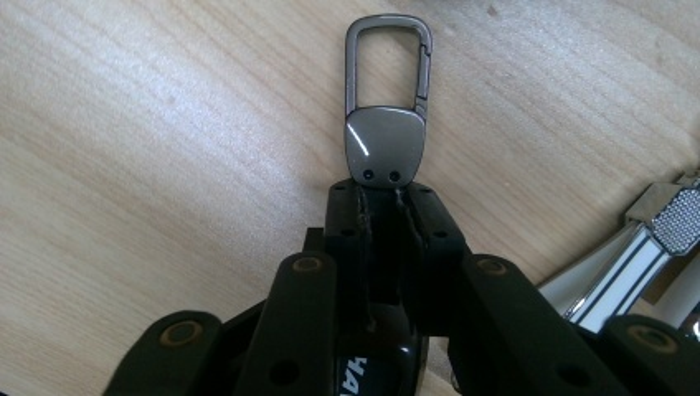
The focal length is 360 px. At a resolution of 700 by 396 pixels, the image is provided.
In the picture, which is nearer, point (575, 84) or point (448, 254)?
point (448, 254)

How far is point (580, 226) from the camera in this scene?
109 millimetres

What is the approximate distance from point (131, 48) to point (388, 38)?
68mm

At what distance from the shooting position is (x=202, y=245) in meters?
0.11

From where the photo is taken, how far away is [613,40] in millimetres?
93

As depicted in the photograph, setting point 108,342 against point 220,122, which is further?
point 108,342

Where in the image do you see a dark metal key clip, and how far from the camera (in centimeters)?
(387, 149), 7.9 centimeters

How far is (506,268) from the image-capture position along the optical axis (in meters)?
0.07

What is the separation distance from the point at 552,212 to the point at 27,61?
15.3 centimetres

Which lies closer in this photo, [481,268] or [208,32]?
[481,268]

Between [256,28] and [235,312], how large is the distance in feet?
0.28

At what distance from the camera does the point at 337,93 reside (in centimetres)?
9.7

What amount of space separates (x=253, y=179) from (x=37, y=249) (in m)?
0.07

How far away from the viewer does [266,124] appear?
10.0 cm

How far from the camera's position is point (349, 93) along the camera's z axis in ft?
0.31

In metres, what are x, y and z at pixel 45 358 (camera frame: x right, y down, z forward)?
(-0.106, 0.056, 0.124)

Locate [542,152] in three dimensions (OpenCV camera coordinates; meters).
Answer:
(0.055, -0.013, 0.102)

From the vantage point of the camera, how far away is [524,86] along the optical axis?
0.10m
